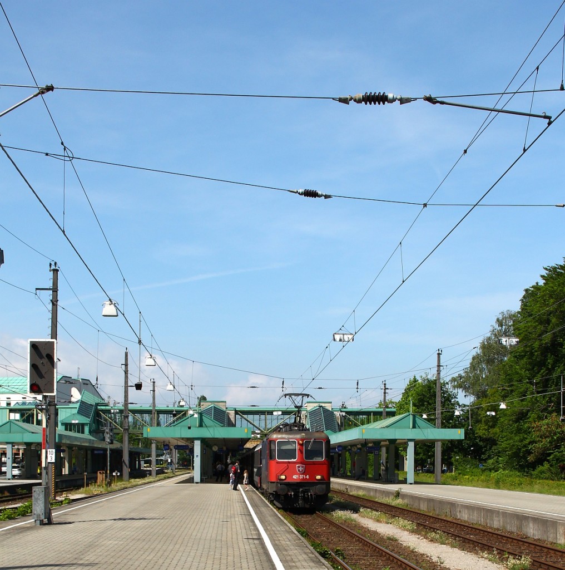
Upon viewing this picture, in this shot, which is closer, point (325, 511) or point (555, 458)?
point (325, 511)

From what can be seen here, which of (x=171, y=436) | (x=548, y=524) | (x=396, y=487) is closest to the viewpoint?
(x=548, y=524)

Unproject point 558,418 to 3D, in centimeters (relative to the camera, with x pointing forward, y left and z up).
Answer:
(4903, -1862, -902)

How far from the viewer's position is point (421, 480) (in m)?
49.1

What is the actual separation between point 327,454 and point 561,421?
96.4ft

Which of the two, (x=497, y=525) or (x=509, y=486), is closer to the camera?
(x=497, y=525)

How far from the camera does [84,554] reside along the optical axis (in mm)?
11930

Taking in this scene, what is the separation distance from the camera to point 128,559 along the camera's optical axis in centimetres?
1155

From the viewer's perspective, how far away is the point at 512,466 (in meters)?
54.0

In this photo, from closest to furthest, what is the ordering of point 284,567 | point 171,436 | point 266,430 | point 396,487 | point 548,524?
point 284,567 → point 548,524 → point 396,487 → point 171,436 → point 266,430

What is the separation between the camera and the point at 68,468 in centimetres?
6384

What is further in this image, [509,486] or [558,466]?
[558,466]

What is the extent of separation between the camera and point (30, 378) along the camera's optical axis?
55.0 feet

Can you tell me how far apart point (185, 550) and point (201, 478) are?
41039 millimetres

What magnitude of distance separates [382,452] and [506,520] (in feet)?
100

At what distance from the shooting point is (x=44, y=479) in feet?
57.4

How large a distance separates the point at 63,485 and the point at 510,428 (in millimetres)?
31644

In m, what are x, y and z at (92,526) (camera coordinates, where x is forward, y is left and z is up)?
(16.78, 4.38, -5.58)

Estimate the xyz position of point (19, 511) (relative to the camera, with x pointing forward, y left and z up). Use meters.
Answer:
(20.03, 7.24, -6.24)

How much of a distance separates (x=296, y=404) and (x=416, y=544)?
681 inches

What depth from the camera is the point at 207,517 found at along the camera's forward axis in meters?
19.9

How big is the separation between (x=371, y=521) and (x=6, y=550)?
13227 mm

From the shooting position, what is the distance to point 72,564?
10.8m
